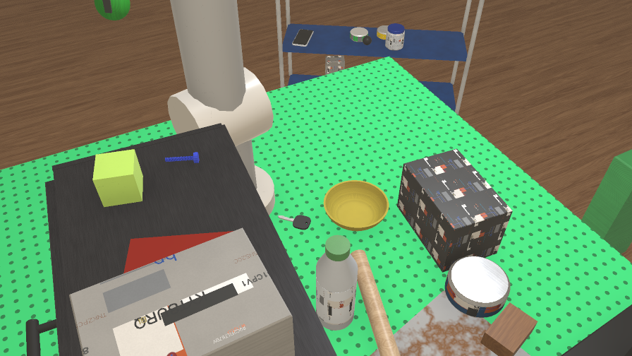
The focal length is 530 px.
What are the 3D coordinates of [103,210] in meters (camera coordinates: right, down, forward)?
(-0.215, 0.033, 0.534)

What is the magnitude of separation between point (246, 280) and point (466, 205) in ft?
1.766

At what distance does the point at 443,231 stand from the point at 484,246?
8.0cm

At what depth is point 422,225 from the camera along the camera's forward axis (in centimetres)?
80.8

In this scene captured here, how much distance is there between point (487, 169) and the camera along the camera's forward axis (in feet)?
3.104

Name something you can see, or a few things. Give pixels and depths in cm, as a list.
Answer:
- key (298,221): 85.4 cm
- can (477,287): 72.2 cm
- bolt (184,158): 58.0 cm
- bottle (336,284): 64.3 cm

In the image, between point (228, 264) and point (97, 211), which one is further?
point (97, 211)

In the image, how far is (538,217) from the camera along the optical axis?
2.829ft

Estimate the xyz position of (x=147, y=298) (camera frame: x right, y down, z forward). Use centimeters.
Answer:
(-8.4, 6.0, 26.3)

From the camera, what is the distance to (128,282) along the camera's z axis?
0.270 metres

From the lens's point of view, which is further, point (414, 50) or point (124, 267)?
point (414, 50)

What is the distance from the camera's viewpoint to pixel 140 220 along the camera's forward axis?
525mm

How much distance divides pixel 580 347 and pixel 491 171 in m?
0.348

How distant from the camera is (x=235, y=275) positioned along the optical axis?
0.896 feet

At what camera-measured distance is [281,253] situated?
1.624 feet

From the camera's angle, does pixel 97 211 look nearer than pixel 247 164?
Yes

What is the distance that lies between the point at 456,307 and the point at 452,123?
1.402 ft

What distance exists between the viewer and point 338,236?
64.0 centimetres
